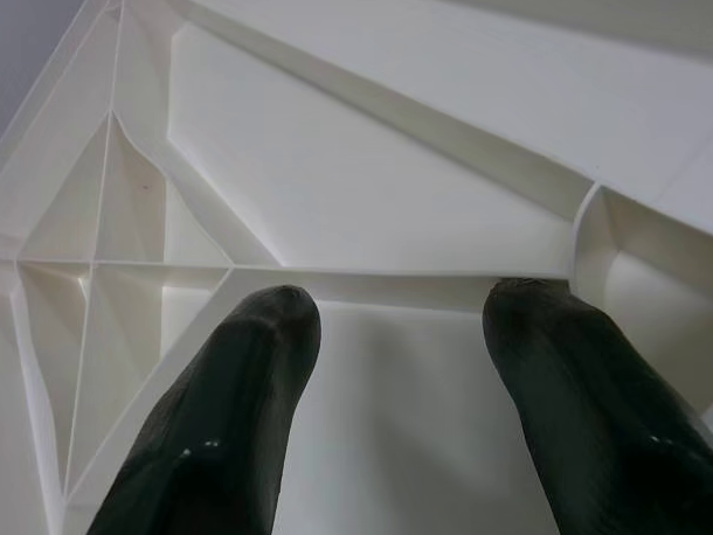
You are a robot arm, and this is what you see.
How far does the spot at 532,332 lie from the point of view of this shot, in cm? Estimated at 7.6 cm.
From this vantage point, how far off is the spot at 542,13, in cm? Maybe 12.9 cm.
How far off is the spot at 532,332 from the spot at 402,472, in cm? Straight line: 5.6 cm.
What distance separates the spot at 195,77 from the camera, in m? I'd estimate 0.226 m.
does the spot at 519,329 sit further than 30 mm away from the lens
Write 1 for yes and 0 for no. 1
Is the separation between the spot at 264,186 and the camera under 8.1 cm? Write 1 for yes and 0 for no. 0
